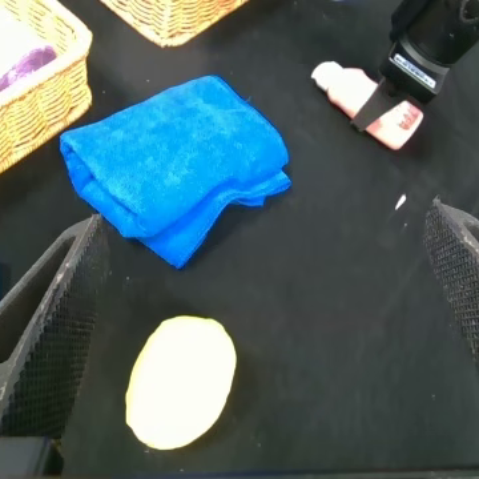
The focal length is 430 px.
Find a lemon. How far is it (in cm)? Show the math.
Position in the image: (180, 381)
Endpoints: (163, 448), (198, 317)
Size in the image = sqrt((198 - 163)^2 + (448 - 317)^2) = 136 px
Real size ≈ 7.7 cm
Distance = focal length * real size / size in the image = 430 * 7.7 / 136 = 24.3 cm
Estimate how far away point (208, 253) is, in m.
0.331
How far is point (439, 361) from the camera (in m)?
0.338
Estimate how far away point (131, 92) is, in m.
0.384
